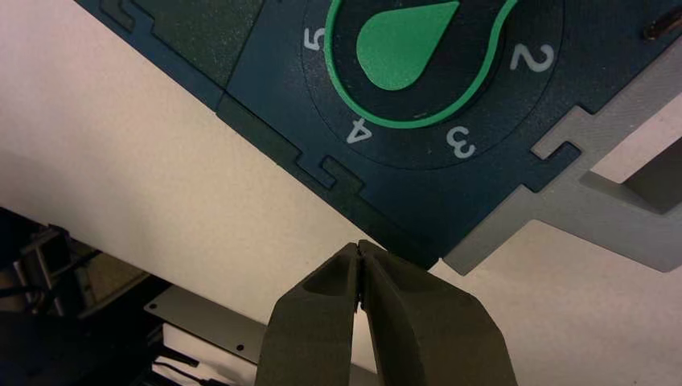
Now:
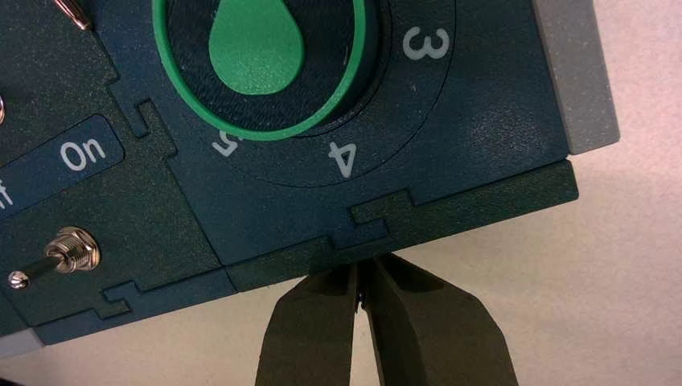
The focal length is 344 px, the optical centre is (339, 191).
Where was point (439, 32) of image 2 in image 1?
moved
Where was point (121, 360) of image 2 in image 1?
[219, 239]
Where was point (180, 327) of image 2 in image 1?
[287, 202]
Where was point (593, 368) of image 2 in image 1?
out of view
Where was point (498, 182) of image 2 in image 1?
moved
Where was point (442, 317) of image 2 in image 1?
on the gripper
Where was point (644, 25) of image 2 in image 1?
out of view
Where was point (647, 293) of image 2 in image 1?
out of view
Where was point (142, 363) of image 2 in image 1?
[241, 243]
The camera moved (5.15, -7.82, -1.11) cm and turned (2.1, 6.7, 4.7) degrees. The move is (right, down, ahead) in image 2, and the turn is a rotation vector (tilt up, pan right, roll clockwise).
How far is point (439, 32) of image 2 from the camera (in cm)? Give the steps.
Same point in image 1: it moved, so can't triangulate
Depth by eye ≈ 7.7 cm
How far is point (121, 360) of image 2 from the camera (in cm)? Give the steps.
Same point in image 1: (219, 239)
Lens distortion: small
With the camera's turn undone = (219, 239) rotated by (-2.1, -6.7, -4.7) degrees = (176, 267)
Parallax in y = 267 − 360 = -93 px
Pixels from centre = 267 − 191 = 76 px
Depth = (focal length × move down − pixels from centre × move ahead) ÷ parallax = (344 × (-7.82) − 76 × (-1.11)) ÷ (-93) = (-2690.08 − (-84.36)) ÷ (-93) = -2605.72 ÷ (-93) = 28.0 cm
